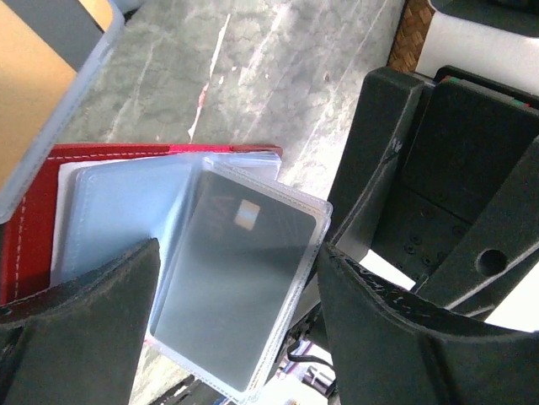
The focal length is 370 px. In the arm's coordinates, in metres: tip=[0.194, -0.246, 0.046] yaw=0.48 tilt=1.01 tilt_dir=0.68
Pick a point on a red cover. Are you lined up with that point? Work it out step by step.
Red cover: at (25, 259)
Going straight down, the gripper lands at: (236, 247)
Gap right in the image ~ -0.059 m
Gap up in the image ~ 0.030 m, ignoring height (the point only appears below the landing spot because of the viewpoint)
Image right, in the arm's axes = (cos(yaw), sin(yaw)) = (cos(0.48), sin(0.48)) = (0.887, 0.462)
Image up, in the arm's axes = (-sin(yaw), cos(yaw)) = (-0.462, 0.887)
Move = gap right * image right + gap up * image up = -0.059 * (0.887, 0.462) + 0.030 * (-0.462, 0.887) = (-0.066, -0.001) m
Goal = tip + move = (0.194, -0.246) + (-0.066, -0.001) = (0.128, -0.247) m
Distance to move = sqrt((-0.066)**2 + (-0.001)**2) = 0.066 m
Lined up (within 0.02 m)? 0.066 >= 0.02, so no
